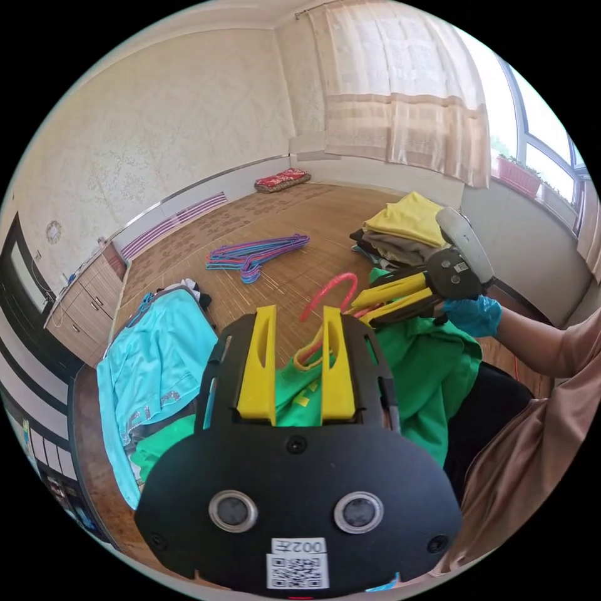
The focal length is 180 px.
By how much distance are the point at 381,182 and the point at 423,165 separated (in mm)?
475

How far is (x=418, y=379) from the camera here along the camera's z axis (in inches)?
11.59

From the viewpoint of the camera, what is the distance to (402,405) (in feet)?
0.905

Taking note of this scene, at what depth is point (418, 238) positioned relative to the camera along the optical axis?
0.419 metres

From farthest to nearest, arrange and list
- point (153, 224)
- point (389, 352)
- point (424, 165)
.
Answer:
1. point (153, 224)
2. point (424, 165)
3. point (389, 352)

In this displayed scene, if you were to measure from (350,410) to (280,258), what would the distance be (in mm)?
794

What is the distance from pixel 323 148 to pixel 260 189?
94.2cm

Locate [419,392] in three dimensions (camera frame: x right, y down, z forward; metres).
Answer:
(0.227, 0.171, 0.276)

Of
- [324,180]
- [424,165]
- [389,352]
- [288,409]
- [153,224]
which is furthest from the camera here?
[324,180]

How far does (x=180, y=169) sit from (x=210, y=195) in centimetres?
49.7

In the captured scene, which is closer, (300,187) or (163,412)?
(163,412)

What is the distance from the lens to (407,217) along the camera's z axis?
0.504 m

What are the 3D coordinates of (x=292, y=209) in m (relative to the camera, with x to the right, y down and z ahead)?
(-0.083, -0.767, 1.295)

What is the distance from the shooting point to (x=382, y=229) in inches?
19.71

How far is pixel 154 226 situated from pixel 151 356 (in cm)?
191.7

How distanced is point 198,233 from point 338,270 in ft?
4.515

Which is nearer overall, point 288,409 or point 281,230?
point 288,409

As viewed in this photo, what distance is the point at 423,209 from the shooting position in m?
0.534

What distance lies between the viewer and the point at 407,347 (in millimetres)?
352

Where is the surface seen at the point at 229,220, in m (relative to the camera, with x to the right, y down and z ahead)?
(-0.670, -0.774, 1.420)

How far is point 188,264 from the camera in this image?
3.192 ft

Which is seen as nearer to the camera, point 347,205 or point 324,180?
point 347,205

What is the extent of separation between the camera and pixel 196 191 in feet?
5.293
